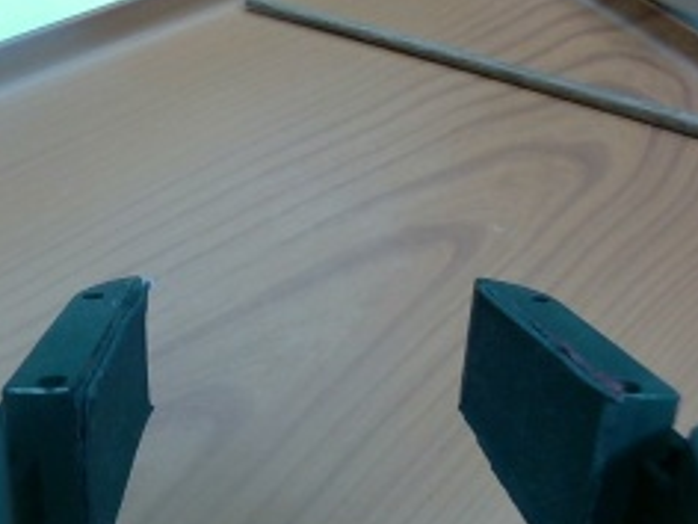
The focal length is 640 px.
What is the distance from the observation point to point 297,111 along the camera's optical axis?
236mm

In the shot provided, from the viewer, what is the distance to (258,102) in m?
0.233

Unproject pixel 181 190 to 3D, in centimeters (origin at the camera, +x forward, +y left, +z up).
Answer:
(20.0, 5.3, 2.3)

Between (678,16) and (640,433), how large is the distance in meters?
0.290

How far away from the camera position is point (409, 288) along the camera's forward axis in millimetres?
202

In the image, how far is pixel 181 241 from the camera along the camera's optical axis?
189 mm

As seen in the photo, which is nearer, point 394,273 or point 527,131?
point 394,273

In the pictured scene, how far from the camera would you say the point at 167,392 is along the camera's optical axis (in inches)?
6.33

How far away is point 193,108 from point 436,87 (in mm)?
97

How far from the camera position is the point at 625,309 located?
0.719 feet

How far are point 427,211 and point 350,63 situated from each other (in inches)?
2.97

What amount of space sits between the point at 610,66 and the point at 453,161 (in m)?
0.104

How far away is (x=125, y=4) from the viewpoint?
9.17 inches

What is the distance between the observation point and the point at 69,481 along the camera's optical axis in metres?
0.067

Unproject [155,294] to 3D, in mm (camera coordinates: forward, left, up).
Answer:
(176, 55, -9)

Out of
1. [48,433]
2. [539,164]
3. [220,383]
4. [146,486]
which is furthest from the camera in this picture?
[539,164]

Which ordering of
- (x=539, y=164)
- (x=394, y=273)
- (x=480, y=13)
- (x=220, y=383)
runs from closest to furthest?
(x=220, y=383)
(x=394, y=273)
(x=539, y=164)
(x=480, y=13)

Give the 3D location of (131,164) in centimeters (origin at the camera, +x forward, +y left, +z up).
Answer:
(20.1, 7.0, 3.2)

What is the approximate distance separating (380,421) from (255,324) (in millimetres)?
43

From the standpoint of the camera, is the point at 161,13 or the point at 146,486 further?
the point at 161,13

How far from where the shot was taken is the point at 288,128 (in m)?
0.229

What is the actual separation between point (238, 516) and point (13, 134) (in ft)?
0.459

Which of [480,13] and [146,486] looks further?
[480,13]
